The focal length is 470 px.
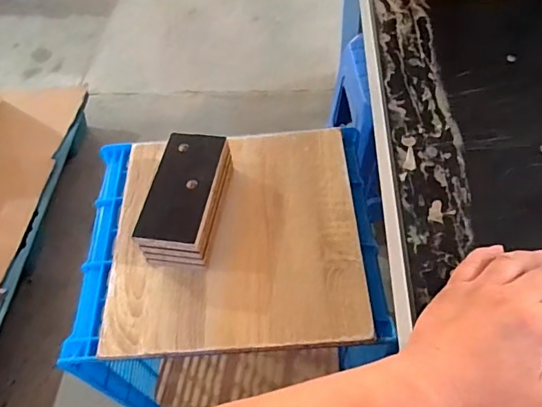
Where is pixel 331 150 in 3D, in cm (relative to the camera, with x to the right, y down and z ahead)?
(10.3, -9.1, 80.0)

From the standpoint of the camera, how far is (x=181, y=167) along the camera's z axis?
702 millimetres

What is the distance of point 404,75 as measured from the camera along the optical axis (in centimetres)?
51.2

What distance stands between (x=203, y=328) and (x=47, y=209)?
3.489ft

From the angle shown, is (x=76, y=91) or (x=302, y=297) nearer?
(x=302, y=297)

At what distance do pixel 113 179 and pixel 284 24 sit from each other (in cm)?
170.2

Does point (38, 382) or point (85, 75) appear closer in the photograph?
point (38, 382)

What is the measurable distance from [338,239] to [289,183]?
0.438 ft

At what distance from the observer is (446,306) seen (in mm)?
331

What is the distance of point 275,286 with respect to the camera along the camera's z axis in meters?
0.657

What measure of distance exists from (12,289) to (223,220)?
2.912 ft

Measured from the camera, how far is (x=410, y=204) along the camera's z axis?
0.415m

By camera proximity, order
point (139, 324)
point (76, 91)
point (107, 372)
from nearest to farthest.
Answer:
1. point (139, 324)
2. point (107, 372)
3. point (76, 91)

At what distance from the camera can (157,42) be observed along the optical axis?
2310 millimetres

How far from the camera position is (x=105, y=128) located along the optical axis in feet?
6.195

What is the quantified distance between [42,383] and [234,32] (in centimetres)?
173.1

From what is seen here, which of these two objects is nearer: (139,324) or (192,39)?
(139,324)

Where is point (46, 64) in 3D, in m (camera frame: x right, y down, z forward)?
(-1.088, -0.671, 2.274)

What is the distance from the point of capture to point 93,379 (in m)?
0.750

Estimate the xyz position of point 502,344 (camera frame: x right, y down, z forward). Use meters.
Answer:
(0.142, 0.087, 0.288)

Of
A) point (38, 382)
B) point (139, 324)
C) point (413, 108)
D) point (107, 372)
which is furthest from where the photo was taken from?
point (38, 382)

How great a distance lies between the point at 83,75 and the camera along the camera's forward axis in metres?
2.251

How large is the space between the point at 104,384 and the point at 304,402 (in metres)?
0.598
